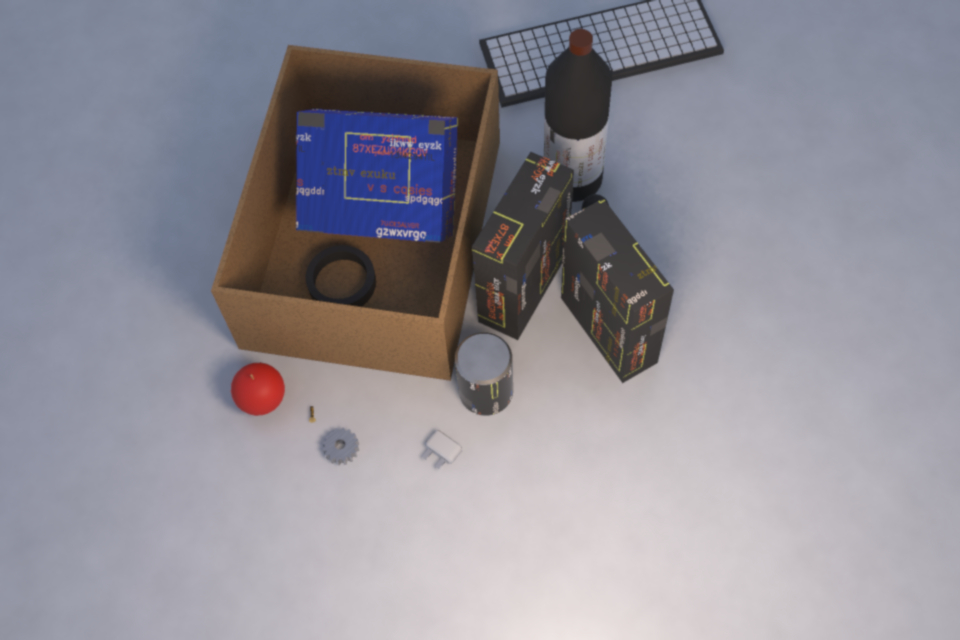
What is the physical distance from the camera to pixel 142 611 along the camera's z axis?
154.6 centimetres

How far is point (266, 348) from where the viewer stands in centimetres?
169.0

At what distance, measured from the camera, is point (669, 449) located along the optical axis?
1621mm

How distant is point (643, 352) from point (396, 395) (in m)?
0.34

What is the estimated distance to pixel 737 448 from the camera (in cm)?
161.8

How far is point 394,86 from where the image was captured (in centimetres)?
176.7

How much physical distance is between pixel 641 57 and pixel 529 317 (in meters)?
0.48

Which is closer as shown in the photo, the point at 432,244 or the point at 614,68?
the point at 432,244

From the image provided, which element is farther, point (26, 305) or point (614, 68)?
point (614, 68)

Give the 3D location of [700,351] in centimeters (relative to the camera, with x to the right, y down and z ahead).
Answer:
(30.1, 4.3, 168.4)

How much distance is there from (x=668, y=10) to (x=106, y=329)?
984 mm

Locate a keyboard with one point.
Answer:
(616, 39)

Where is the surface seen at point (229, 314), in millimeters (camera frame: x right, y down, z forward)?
(-328, -7, 1612)

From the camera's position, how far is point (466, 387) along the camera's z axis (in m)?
1.58

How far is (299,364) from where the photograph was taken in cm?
169.6

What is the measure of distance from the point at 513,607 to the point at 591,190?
24.19 inches

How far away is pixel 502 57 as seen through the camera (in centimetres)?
190.6

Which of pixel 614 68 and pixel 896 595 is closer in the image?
pixel 896 595
